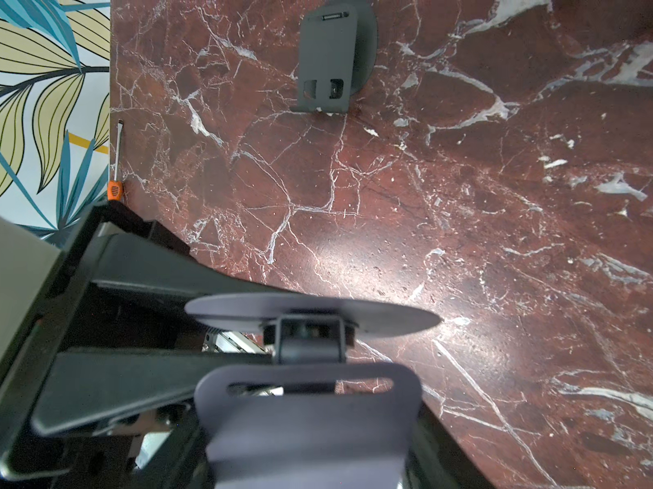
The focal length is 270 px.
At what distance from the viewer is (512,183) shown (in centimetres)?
23.0

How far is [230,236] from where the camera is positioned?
377 millimetres

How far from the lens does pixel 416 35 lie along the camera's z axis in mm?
238

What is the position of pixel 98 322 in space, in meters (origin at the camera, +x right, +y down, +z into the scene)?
(-0.081, 0.026, 0.093)

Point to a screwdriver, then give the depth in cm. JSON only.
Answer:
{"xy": [115, 169], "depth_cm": 47.2}

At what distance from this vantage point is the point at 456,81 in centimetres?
23.2

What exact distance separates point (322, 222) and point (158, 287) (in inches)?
8.96

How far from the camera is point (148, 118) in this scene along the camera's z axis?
1.346ft

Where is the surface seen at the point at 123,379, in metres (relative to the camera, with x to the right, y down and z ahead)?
(-0.060, 0.037, 0.077)

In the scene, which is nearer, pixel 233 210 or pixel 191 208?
pixel 233 210

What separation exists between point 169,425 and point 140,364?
43 mm

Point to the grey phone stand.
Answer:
(305, 423)

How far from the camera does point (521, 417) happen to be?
0.853 feet

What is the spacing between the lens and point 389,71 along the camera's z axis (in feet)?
0.83

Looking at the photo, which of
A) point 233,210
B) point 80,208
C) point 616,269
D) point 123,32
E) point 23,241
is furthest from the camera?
point 80,208

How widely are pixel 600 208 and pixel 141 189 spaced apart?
0.57 metres

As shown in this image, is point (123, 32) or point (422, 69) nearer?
point (422, 69)

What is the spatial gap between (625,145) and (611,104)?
2.7 cm

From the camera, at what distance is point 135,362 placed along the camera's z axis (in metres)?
0.08
